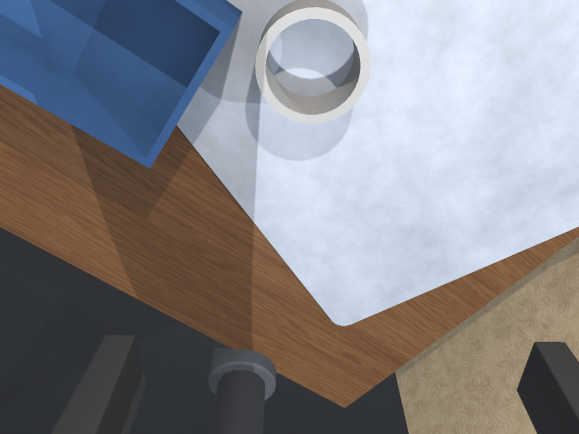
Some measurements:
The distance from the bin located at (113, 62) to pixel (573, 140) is 43.9 centimetres.
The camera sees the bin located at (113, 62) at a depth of 42.5 centimetres.
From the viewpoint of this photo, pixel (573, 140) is 46.5 centimetres away.
